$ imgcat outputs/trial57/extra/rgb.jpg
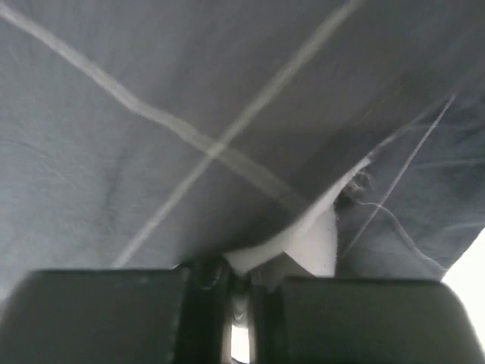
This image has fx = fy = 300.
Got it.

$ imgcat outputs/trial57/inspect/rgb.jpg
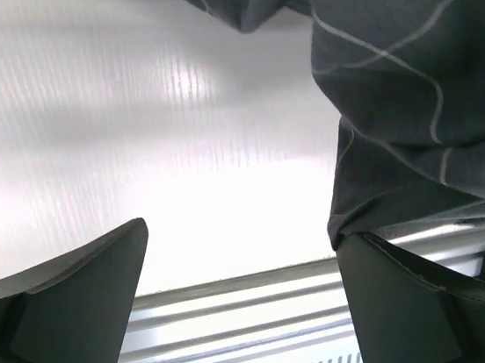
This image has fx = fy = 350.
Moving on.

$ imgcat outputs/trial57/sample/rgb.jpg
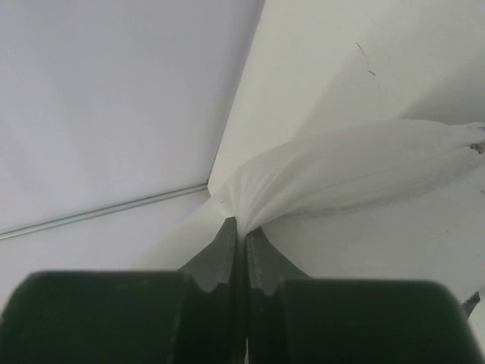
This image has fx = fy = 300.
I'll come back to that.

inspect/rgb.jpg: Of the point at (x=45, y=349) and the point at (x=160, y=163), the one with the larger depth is the point at (x=160, y=163).
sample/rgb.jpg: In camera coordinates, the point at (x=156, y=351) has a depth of 2.8 centimeters.
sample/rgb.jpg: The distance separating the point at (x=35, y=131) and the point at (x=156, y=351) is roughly 77.1 centimeters.
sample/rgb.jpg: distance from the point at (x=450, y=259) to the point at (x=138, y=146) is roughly 77.3 centimeters
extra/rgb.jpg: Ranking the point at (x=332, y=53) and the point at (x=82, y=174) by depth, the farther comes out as the point at (x=82, y=174).
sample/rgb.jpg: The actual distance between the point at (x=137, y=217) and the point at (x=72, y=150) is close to 42.4 centimeters.
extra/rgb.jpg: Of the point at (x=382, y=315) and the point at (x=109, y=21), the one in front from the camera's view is the point at (x=382, y=315).
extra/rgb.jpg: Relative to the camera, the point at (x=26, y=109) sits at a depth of 11.0 centimeters.
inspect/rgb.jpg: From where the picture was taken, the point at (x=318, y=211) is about 29.4 centimeters away.
